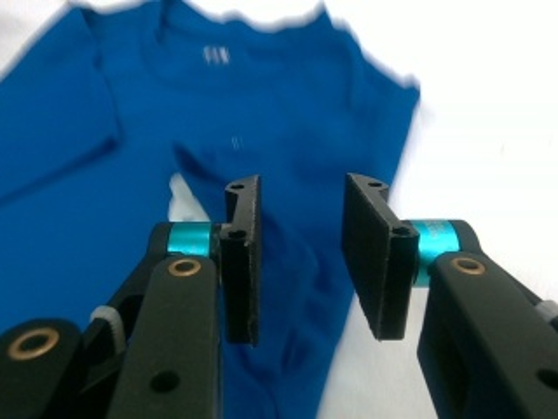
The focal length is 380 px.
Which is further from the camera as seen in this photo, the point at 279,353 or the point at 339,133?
the point at 339,133

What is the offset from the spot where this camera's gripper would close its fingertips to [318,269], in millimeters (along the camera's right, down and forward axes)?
(11, 15, 35)

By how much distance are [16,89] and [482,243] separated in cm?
29.4

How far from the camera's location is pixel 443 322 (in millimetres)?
68

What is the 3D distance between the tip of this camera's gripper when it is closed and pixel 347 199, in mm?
21

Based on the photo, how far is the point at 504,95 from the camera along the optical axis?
187 mm

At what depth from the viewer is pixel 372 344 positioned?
140mm

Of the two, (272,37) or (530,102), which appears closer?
(530,102)

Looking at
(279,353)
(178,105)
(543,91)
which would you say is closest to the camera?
(279,353)

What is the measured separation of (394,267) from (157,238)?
0.176 feet

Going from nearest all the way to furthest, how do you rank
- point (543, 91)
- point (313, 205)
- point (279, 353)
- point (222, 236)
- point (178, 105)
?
point (222, 236), point (279, 353), point (313, 205), point (543, 91), point (178, 105)

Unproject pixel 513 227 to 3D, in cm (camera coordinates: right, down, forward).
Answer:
(9.3, 0.7, 15.4)

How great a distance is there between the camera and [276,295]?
14.6 centimetres

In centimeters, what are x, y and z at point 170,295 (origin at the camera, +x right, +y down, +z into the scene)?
(-1.8, 1.4, 6.2)

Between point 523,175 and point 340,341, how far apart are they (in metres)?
0.106

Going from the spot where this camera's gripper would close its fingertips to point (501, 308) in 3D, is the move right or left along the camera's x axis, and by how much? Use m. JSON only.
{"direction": "right", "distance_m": 0.031}

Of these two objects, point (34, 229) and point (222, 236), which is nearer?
point (222, 236)

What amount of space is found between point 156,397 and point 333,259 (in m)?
0.112

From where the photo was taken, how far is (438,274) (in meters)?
0.071

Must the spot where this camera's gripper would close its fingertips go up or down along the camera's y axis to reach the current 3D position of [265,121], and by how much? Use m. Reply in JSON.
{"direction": "up", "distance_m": 0.053}

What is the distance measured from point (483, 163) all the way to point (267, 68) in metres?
0.118

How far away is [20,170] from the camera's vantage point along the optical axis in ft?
0.695

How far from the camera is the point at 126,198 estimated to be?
18.8 cm

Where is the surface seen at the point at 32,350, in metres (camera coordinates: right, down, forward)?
(-0.035, 0.020, 0.051)

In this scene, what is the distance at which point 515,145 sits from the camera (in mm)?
172

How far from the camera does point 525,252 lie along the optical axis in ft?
0.486

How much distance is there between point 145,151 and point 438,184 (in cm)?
14.8
